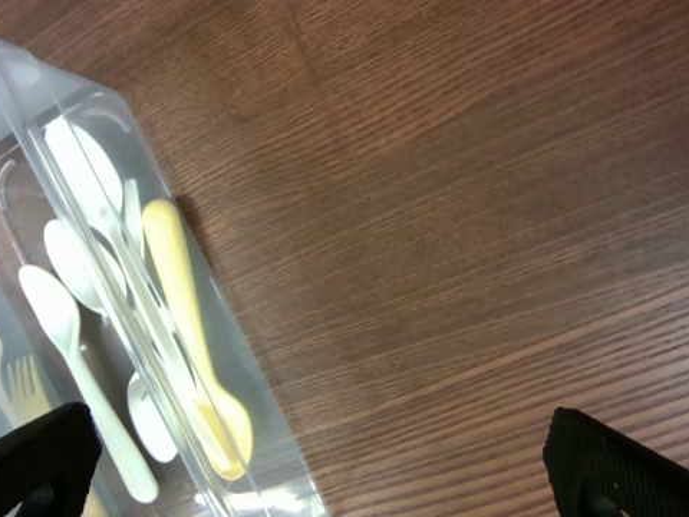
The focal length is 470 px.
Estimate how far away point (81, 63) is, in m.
0.26
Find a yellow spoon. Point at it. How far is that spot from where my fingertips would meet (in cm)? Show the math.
Where the fingertips would meet: at (319, 428), depth ~ 9.5 cm
Yellow spoon: at (162, 224), depth ~ 24.7 cm
Ahead = object depth - fingertip depth = 24.7 - 9.5 = 15.2 cm
Right of the fingertips ~ -8.3 cm
Down from the fingertips ~ -5.2 cm
Straight-line distance = sqrt(ahead**2 + right**2 + down**2) = sqrt(15.2**2 + (-8.3)**2 + (-5.2)**2) = 18.1 cm
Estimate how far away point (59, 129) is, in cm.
24.3
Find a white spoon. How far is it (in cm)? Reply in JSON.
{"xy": [52, 302], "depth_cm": 26.6}
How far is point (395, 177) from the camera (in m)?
0.23
